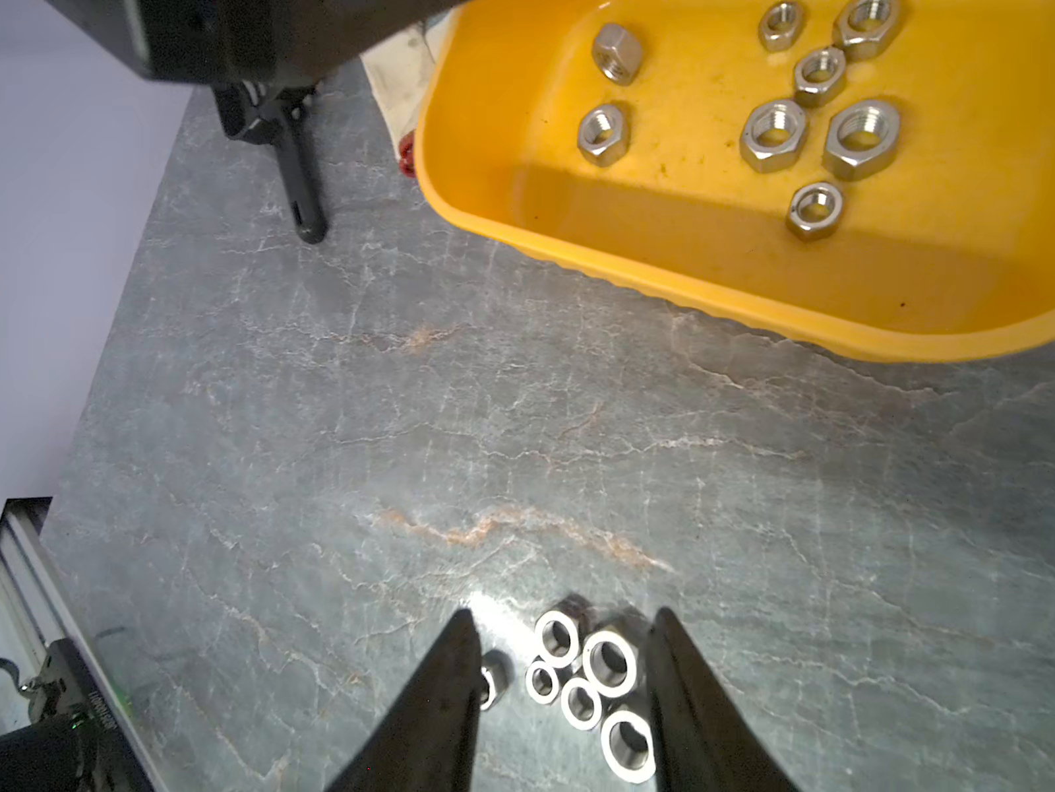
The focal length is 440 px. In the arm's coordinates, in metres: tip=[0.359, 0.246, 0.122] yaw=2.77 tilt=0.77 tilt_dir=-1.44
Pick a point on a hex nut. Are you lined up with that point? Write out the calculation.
Hex nut: pixel (865, 28)
Going straight down, the gripper lands at: (664, 561)
Gap right in the image ≈ 0.092 m
Gap up in the image ≈ 0.203 m
Image right, in the arm's axes = (cos(yaw), sin(yaw)) = (cos(2.77), sin(2.77)) = (-0.932, 0.363)
Image up, in the arm's axes = (-sin(yaw), cos(yaw)) = (-0.363, -0.932)
Move = gap right · image right + gap up · image up = 0.092 · (-0.932, 0.363) + 0.203 · (-0.363, -0.932) = (-0.159, -0.156) m
New position = tip + move = (0.359, 0.246) + (-0.159, -0.156) = (0.200, 0.090) m
Length of the move = √((-0.159)² + (-0.156)²) = 0.223 m
Lined up (within 0.02 m)? 0.223 ≥ 0.02, so no
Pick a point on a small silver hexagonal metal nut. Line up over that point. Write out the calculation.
Small silver hexagonal metal nut: pixel (821, 70)
Going straight down, the gripper lands at: (664, 561)
Gap right in the image ≈ 0.074 m
Gap up in the image ≈ 0.192 m
Image right, in the arm's axes = (cos(yaw), sin(yaw)) = (cos(2.77), sin(2.77)) = (-0.932, 0.363)
Image up, in the arm's axes = (-sin(yaw), cos(yaw)) = (-0.363, -0.932)
Move = gap right · image right + gap up · image up = 0.074 · (-0.932, 0.363) + 0.192 · (-0.363, -0.932) = (-0.139, -0.152) m
New position = tip + move = (0.359, 0.246) + (-0.139, -0.152) = (0.220, 0.094) m
Length of the move = √((-0.139)² + (-0.152)²) = 0.206 m
Lined up to begin with (within 0.02 m)? 0.206 ≥ 0.02, so no
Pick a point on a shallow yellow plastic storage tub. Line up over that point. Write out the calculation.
Shallow yellow plastic storage tub: pixel (1023, 218)
Going straight down, the gripper lands at: (664, 561)
Gap right in the image ≈ 0.130 m
Gap up in the image ≈ 0.116 m
Image right, in the arm's axes = (cos(yaw), sin(yaw)) = (cos(2.77), sin(2.77)) = (-0.932, 0.363)
Image up, in the arm's axes = (-sin(yaw), cos(yaw)) = (-0.363, -0.932)
Move = gap right · image right + gap up · image up = 0.130 · (-0.932, 0.363) + 0.116 · (-0.363, -0.932) = (-0.163, -0.061) m
New position = tip + move = (0.359, 0.246) + (-0.163, -0.061) = (0.196, 0.185) m
Length of the move = √((-0.163)² + (-0.061)²) = 0.174 m
Lined up to begin with (within 0.02 m)? 0.174 ≥ 0.02, so no
